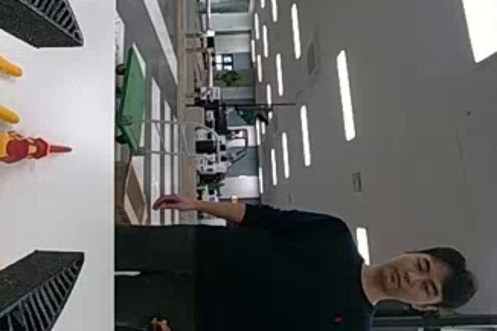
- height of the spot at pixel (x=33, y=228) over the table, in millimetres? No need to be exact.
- 0mm
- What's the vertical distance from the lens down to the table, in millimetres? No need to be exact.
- 240mm
